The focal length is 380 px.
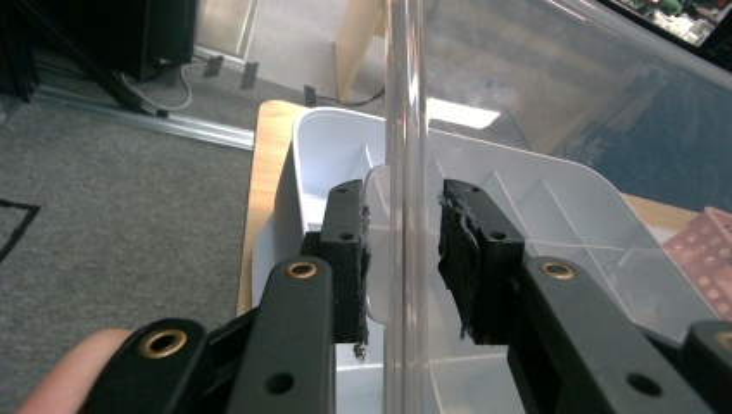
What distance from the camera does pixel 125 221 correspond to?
3.098 ft

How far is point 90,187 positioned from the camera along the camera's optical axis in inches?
38.05

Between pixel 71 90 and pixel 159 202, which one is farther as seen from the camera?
pixel 71 90

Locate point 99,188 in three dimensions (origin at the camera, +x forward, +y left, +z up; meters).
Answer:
(0.974, 0.698, 0.048)

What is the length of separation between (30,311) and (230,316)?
1.264 feet

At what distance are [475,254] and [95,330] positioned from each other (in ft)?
3.079

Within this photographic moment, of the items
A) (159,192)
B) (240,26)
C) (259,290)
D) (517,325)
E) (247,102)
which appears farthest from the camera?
(240,26)

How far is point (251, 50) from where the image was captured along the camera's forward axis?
166.2 cm

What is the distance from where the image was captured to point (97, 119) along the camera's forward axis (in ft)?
3.640

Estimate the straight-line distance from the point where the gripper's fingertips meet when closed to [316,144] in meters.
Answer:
0.157

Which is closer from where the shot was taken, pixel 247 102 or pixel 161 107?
pixel 161 107

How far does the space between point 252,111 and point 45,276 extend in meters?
0.839

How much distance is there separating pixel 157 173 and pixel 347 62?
97.3 cm

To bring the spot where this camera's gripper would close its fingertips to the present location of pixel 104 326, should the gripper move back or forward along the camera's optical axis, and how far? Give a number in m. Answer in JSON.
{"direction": "forward", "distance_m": 0.671}

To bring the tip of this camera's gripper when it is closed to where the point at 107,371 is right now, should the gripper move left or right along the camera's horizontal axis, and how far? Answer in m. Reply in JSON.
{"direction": "left", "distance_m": 0.046}

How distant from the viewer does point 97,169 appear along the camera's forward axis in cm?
100.6

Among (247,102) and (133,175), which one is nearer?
(133,175)

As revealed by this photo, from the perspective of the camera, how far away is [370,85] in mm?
1750

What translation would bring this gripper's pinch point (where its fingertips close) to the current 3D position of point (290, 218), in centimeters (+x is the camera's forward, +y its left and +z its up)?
(9.1, 5.0, -0.4)

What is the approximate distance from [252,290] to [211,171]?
1.027m

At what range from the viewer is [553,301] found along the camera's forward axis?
0.062 metres

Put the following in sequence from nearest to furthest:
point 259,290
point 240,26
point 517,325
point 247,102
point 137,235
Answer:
point 517,325
point 259,290
point 137,235
point 247,102
point 240,26

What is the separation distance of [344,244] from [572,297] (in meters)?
0.043

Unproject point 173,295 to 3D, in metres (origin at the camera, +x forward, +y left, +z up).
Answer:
(0.878, 0.453, -0.209)

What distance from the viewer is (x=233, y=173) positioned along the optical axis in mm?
1191

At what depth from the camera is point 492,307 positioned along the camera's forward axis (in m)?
0.079

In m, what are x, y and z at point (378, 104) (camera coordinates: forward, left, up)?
(1.773, -0.062, 0.487)
